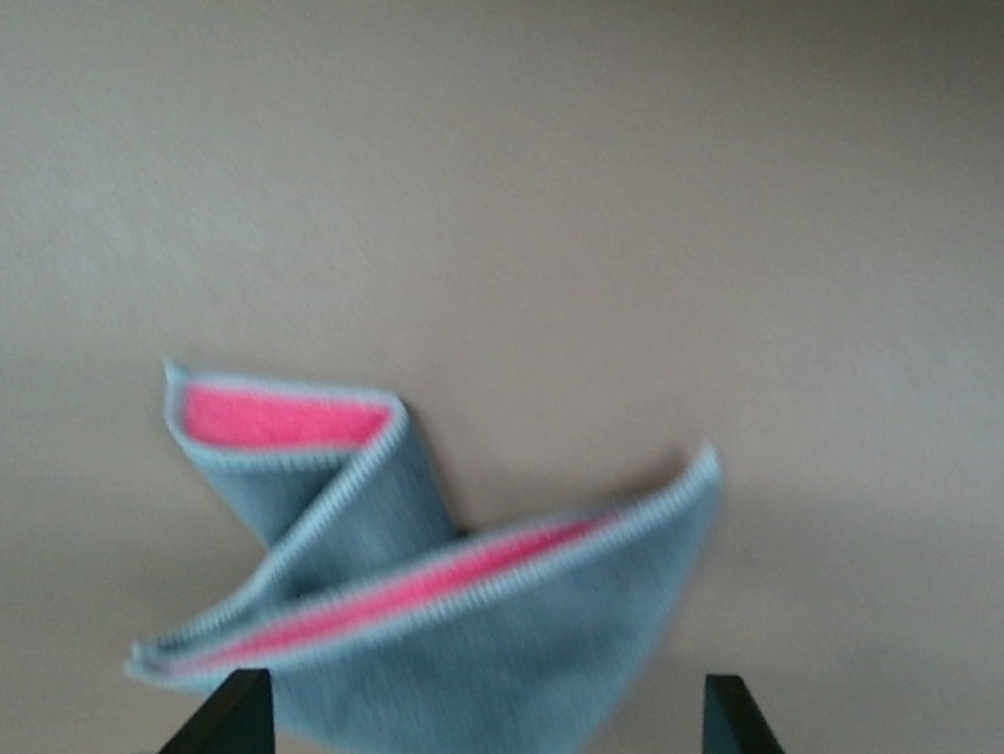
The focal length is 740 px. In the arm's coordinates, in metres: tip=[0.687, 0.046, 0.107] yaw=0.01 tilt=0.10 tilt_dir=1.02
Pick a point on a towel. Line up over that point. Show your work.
Towel: pixel (445, 608)
Spot straight below the gripper: (496, 590)
Gap right in the image ≈ -0.017 m
Gap up in the image ≈ -0.005 m
Image right, in the arm's axes = (cos(yaw), sin(yaw)) = (cos(0.01), sin(0.01)) = (1.000, 0.010)
Image up, in the arm's axes = (-sin(yaw), cos(yaw)) = (-0.010, 1.000)
Move = gap right · image right + gap up · image up = -0.017 · (1.000, 0.010) + (-0.005) · (-0.010, 1.000) = (-0.017, -0.005) m
New position = tip + move = (0.687, 0.046) + (-0.017, -0.005) = (0.670, 0.041) m
Distance to move = √((-0.017)² + (-0.005)²) = 0.018 m
Lined up already (within 0.02 m)? 0.018 < 0.02, so yes
